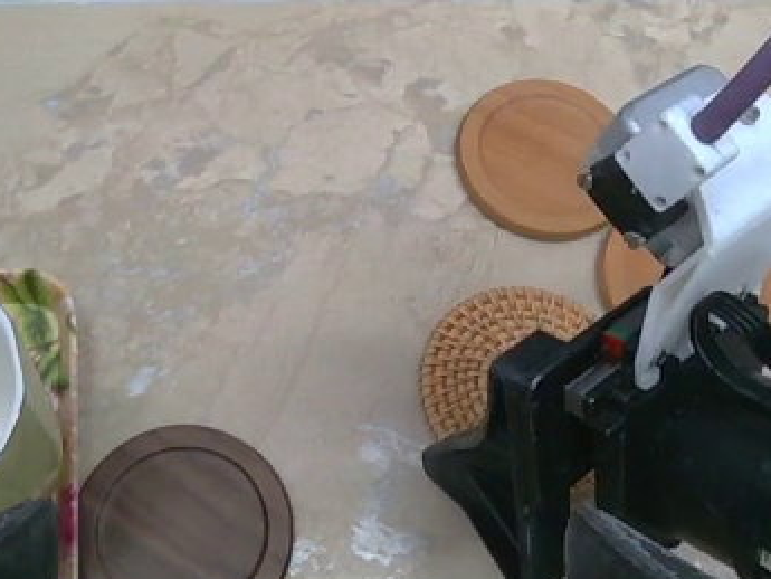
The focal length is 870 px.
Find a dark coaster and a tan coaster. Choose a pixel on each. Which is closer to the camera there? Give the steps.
Dark coaster: pixel (188, 521), depth ≈ 35.6 cm
Tan coaster: pixel (526, 139), depth ≈ 43.4 cm
Comparison: 35.6 < 43.4
Closer: dark coaster
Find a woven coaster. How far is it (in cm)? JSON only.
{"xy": [501, 318], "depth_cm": 40.1}
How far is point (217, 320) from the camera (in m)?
0.392
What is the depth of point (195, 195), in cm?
41.2
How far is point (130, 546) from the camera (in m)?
0.350
